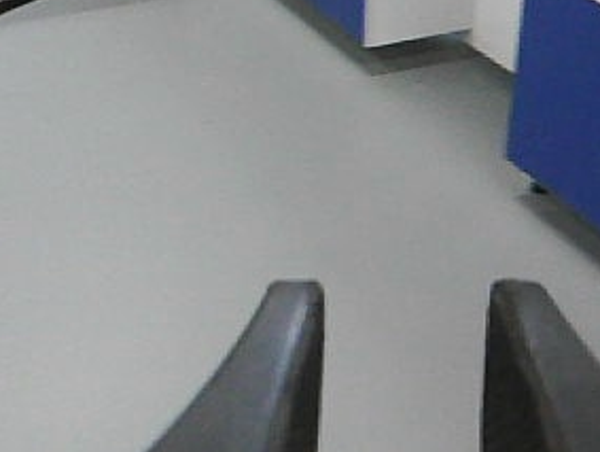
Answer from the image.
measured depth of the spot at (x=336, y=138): 241.0cm
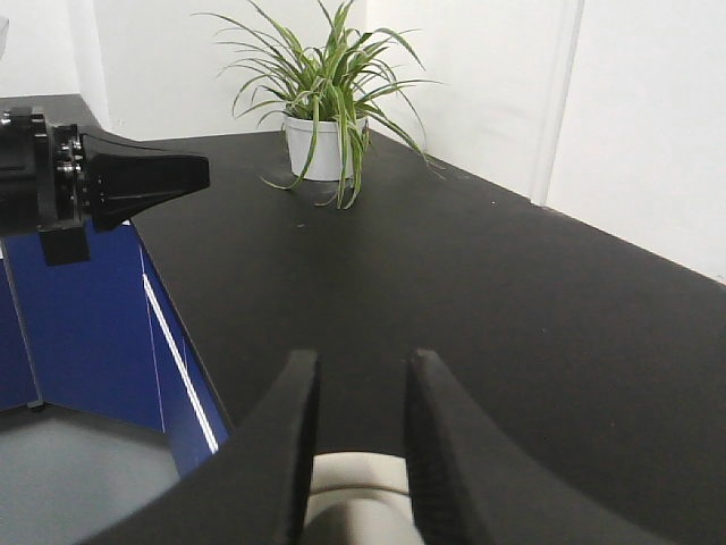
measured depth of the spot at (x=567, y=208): 108.0cm
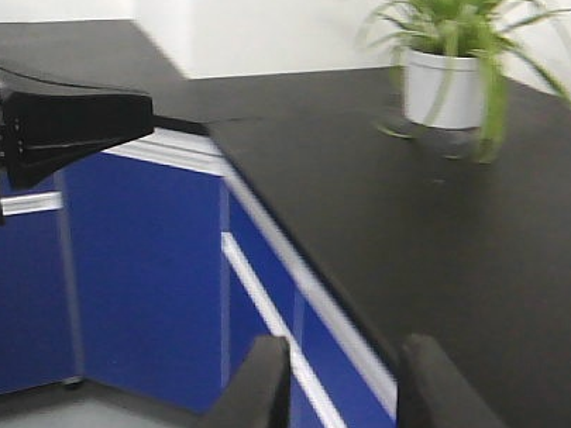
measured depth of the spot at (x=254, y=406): 9.1cm
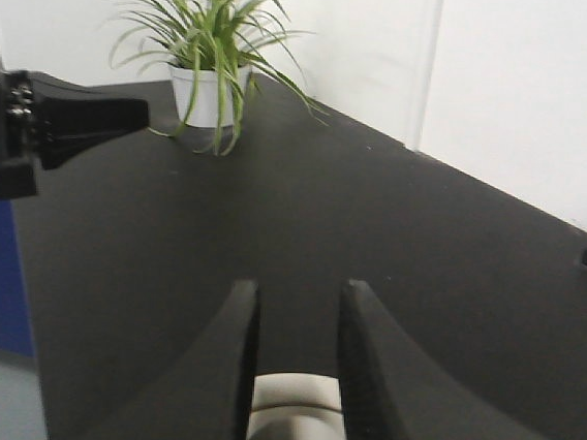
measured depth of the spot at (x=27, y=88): 32.3cm
